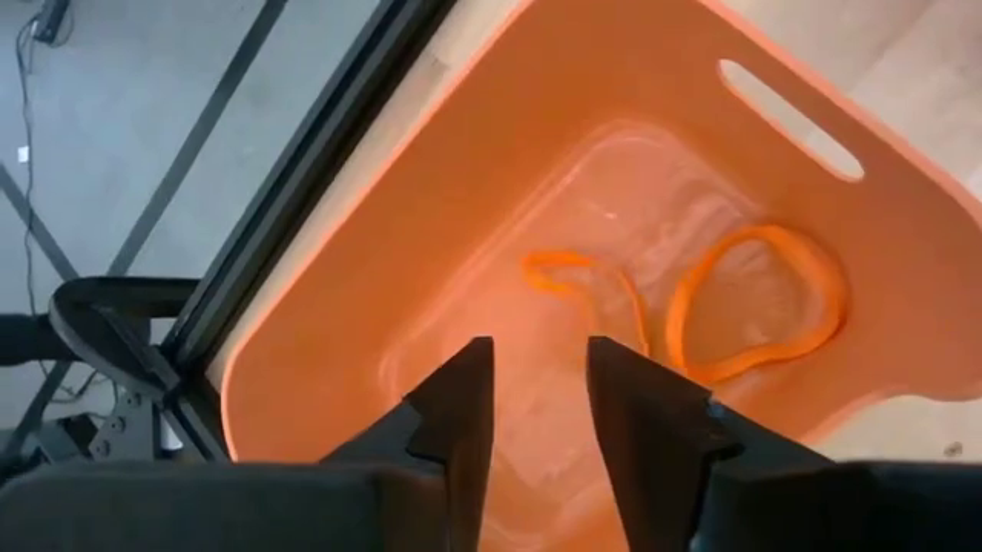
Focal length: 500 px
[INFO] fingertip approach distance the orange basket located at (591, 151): 0.116 m
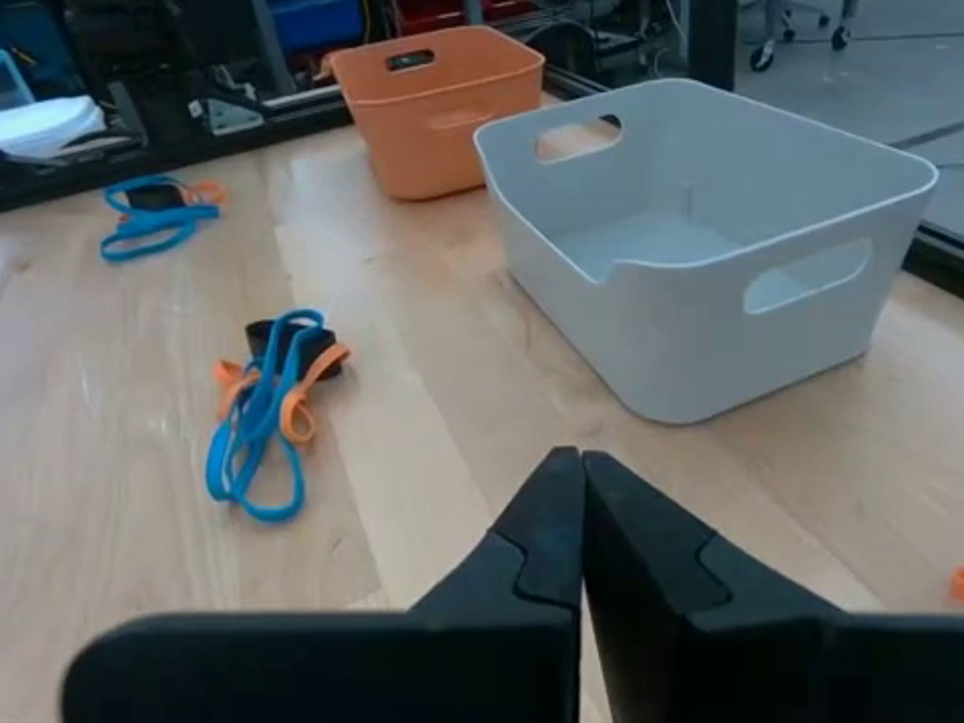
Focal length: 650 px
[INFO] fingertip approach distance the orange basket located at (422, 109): 0.375 m
